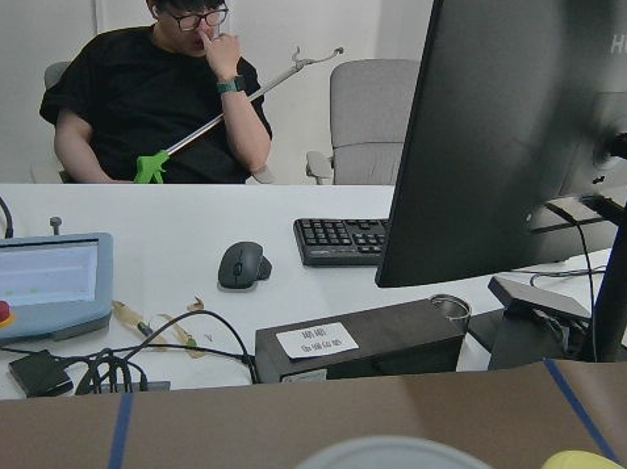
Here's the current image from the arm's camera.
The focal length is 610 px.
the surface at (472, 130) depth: 23 inches
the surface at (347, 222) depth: 41 inches
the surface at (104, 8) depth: 84 inches
